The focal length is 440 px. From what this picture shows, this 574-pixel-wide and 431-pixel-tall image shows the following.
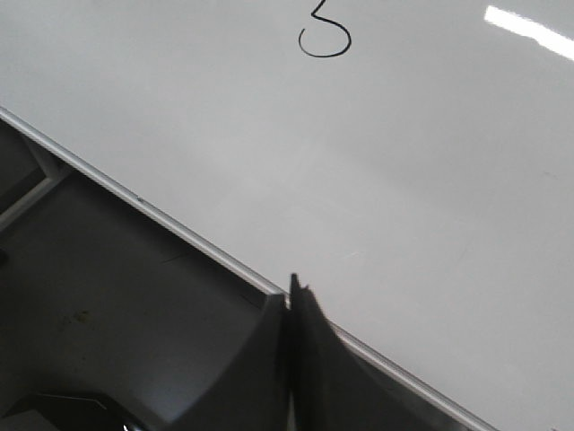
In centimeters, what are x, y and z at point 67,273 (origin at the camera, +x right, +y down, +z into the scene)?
(-59.8, 18.8, 123.0)

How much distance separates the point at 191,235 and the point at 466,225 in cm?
31.2

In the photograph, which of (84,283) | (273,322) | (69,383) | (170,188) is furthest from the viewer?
(84,283)

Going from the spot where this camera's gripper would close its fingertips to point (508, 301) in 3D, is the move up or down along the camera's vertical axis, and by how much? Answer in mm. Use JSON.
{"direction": "down", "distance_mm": 54}

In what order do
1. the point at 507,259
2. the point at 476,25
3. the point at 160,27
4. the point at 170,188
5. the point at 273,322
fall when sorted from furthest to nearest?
the point at 170,188 > the point at 160,27 > the point at 507,259 > the point at 476,25 > the point at 273,322

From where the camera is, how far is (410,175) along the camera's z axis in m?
0.403

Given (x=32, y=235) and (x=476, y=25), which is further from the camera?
(x=32, y=235)

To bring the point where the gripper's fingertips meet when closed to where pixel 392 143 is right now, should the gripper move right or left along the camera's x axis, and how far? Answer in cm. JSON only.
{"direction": "right", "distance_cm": 9.5}

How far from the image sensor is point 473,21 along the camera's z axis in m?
0.346

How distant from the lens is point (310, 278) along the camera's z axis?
48.7cm

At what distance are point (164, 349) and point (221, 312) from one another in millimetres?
171

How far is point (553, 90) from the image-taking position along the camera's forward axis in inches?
13.28

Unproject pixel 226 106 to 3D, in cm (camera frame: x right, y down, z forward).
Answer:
(-6.1, -10.4, 46.4)

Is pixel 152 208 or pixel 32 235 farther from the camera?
pixel 32 235

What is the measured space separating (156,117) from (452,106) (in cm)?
31.9

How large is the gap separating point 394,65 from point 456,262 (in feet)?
0.612

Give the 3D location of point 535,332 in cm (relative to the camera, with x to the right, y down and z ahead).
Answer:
(22.6, 11.4, 40.0)

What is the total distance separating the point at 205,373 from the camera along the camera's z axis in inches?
44.33

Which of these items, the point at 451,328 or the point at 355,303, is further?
the point at 355,303

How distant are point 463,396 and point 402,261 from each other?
0.508 ft

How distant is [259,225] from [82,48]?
29.7 cm

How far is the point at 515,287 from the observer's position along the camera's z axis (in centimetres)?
39.5

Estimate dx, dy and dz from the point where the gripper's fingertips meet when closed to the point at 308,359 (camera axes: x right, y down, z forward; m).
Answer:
(0.001, -0.003, -0.034)

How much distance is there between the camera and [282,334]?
3.57 inches

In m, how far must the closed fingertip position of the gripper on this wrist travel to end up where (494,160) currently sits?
0.314

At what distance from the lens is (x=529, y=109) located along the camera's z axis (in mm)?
348

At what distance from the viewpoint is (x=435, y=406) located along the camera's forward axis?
1.540ft
